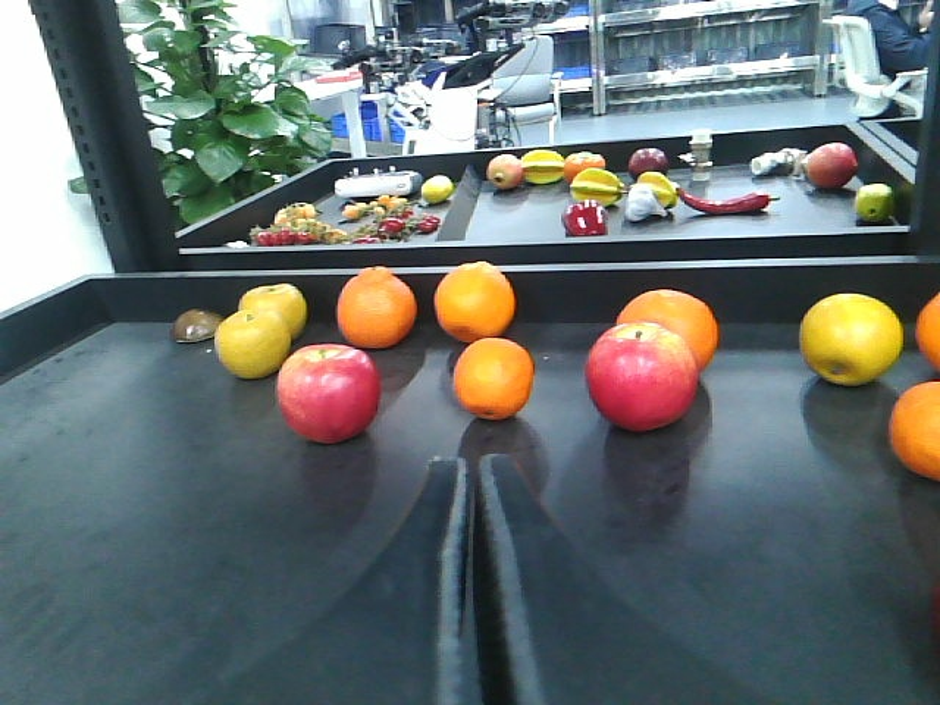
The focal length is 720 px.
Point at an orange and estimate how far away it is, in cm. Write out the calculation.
Location: (494, 370)
Opposite edges: (494, 338), (494, 419)
Size in the image = 419 - 338 = 81 px
Actual size ≈ 7.4 cm
Distance = focal length * actual size / size in the image = 720 * 7.4 / 81 = 65.8 cm
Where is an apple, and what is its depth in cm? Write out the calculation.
Location: (331, 381)
Opposite edges: (276, 393), (379, 393)
Size in the image = 379 - 276 = 103 px
Actual size ≈ 9.2 cm
Distance = focal length * actual size / size in the image = 720 * 9.2 / 103 = 64.3 cm
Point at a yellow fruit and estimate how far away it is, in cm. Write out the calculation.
Location: (253, 338)
Opposite edges: (215, 344), (290, 344)
Size in the image = 290 - 215 = 75 px
Actual size ≈ 8.0 cm
Distance = focal length * actual size / size in the image = 720 * 8.0 / 75 = 76.8 cm
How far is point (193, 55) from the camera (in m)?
2.376
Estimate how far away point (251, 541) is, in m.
0.557
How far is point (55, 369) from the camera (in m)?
0.920
